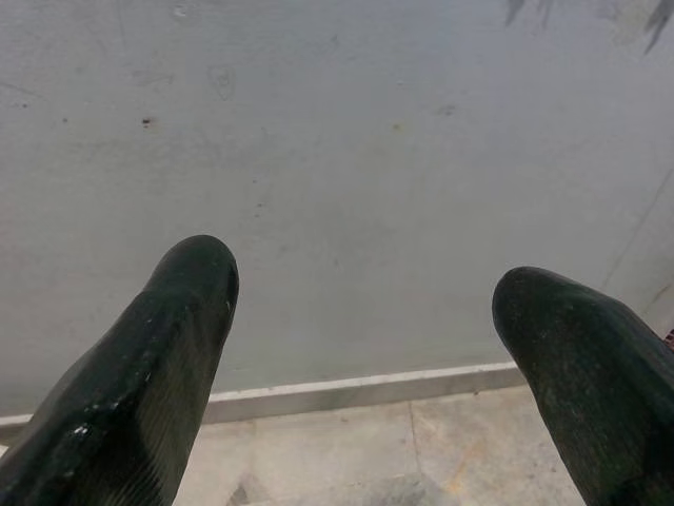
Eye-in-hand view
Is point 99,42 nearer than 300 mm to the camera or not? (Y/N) N
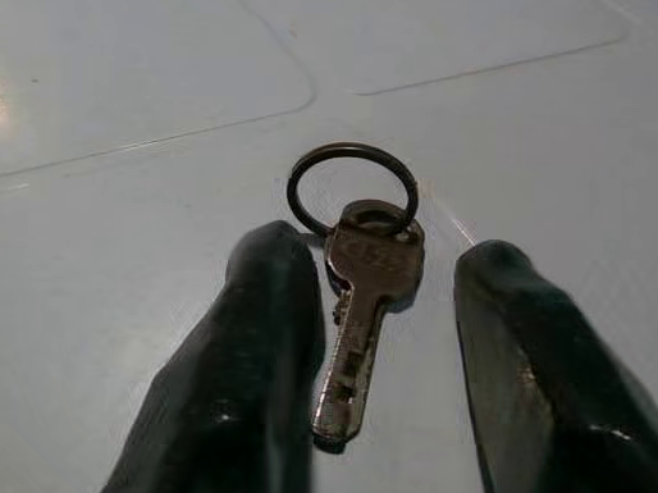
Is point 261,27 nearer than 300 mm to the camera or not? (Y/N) Y
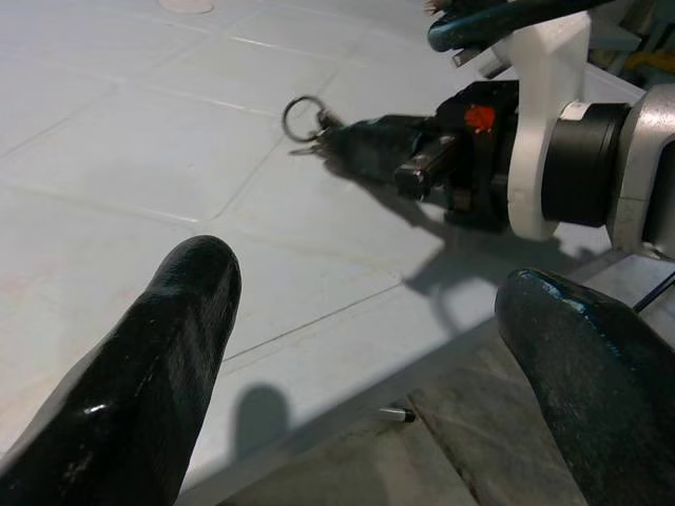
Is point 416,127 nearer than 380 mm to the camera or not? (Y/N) Y
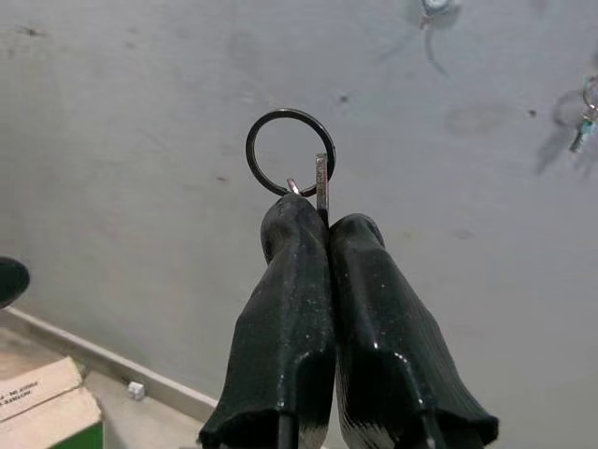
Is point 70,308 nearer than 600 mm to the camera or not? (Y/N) N
